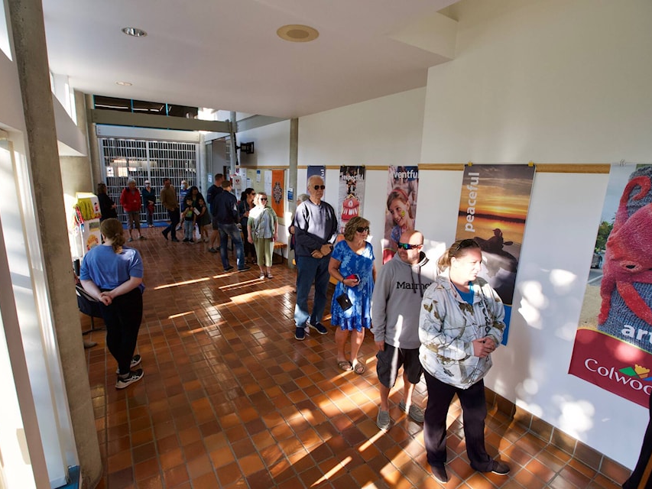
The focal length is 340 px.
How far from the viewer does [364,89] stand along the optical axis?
432 cm

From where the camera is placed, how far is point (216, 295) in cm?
538

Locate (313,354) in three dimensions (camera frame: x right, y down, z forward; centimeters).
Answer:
(-15, 124, 380)

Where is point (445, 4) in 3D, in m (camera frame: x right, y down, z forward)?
(0.78, -1.58, 2.22)

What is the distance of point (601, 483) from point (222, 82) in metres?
5.11

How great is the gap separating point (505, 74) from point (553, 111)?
52 cm

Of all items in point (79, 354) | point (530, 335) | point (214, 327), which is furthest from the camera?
point (214, 327)

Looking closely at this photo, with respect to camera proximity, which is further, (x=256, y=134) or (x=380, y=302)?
(x=256, y=134)

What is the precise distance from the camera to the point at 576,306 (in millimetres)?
2421

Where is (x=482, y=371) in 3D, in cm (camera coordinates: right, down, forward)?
(99, 80, 214)

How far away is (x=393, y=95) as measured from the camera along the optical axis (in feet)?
14.7

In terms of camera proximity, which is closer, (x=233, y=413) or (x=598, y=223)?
(x=598, y=223)

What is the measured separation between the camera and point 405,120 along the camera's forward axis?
14.3 feet

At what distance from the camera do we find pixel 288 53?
121 inches

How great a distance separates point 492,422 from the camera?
2881 mm

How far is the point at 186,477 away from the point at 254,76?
3.82 m

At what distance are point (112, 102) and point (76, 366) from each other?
11.2 metres

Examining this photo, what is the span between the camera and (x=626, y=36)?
6.90 feet

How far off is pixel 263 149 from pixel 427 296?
23.0 ft

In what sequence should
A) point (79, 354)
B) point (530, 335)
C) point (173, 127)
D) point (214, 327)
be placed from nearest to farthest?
point (79, 354), point (530, 335), point (214, 327), point (173, 127)

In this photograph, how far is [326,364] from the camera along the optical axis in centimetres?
361

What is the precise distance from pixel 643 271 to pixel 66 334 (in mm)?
3516
